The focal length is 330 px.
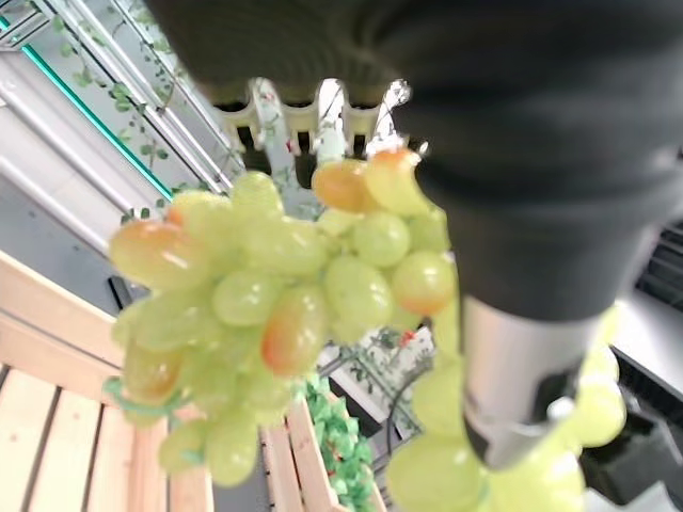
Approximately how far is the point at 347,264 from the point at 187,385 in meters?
0.068

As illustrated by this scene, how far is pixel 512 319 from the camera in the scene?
0.220 feet

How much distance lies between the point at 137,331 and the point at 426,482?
0.316ft

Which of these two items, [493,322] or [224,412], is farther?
[224,412]

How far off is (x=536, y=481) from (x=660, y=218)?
7.9 cm

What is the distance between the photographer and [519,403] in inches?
3.02

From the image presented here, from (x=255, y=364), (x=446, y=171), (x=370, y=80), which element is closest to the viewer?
(x=446, y=171)

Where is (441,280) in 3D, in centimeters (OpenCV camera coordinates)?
(2.8, 0.1, 10.0)

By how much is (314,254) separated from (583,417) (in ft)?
0.315

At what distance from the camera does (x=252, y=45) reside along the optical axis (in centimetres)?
7.0

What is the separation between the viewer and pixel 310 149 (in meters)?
0.172

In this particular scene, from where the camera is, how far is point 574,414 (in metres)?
0.097

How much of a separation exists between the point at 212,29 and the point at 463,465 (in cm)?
12.3

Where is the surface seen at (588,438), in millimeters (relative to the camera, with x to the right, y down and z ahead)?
(75, 51, 104)

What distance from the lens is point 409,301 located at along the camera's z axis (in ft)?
0.334

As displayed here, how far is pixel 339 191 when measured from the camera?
124 mm

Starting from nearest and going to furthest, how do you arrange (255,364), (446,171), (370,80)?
(446,171) → (370,80) → (255,364)

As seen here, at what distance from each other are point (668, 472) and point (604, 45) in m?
0.291

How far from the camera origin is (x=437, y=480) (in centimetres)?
9.6

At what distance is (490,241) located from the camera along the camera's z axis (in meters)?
0.060

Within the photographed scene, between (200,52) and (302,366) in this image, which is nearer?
(200,52)

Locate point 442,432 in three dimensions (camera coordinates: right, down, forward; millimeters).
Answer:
(29, 47, 100)

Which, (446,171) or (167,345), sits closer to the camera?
(446,171)
